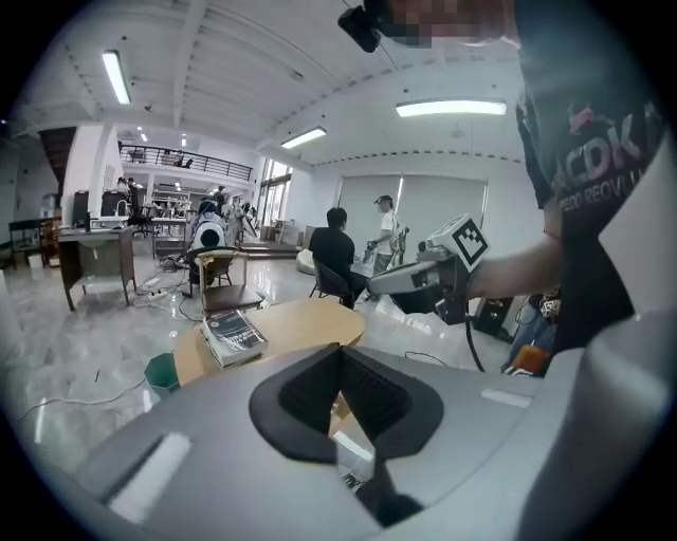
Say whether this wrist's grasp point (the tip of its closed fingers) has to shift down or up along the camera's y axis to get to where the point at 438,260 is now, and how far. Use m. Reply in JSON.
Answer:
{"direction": "up", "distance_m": 0.063}

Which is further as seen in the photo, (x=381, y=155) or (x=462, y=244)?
(x=381, y=155)

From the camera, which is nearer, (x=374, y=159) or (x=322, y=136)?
(x=322, y=136)

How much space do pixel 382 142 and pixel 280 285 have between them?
10.970ft

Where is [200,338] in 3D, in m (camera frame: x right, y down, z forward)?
(-0.586, 0.308, 0.524)

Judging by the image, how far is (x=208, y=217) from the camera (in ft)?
4.538

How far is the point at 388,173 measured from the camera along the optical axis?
129.09 inches

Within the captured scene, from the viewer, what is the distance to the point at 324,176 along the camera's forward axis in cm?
440.0

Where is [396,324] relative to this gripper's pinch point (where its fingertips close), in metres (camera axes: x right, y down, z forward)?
(0.756, 0.708, 1.839)

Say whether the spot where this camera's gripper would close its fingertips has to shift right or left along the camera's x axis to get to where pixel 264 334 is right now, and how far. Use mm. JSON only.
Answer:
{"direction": "left", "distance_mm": 351}

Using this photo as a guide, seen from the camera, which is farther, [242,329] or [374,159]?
[374,159]

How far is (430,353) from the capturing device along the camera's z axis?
4.647 feet

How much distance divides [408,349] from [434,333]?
0.662 meters

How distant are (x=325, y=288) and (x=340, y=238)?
1.742 feet

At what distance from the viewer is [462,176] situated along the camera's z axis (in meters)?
2.340

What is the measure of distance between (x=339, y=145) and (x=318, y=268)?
3.174 meters

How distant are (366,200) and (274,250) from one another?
2.786m

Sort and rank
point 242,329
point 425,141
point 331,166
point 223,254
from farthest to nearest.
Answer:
point 331,166
point 425,141
point 223,254
point 242,329

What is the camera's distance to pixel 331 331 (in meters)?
0.837

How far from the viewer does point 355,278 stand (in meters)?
1.666

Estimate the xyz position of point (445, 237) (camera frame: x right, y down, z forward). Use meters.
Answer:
(0.157, -0.043, 0.204)

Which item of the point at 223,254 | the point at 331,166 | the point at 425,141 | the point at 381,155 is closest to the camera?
the point at 223,254

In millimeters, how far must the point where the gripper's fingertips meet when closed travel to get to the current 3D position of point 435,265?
178

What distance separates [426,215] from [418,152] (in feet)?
4.362

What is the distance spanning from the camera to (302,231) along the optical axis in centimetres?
516.7

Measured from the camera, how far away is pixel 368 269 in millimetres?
3702

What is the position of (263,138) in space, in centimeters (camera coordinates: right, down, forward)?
(-166.7, -290.6, 285.2)
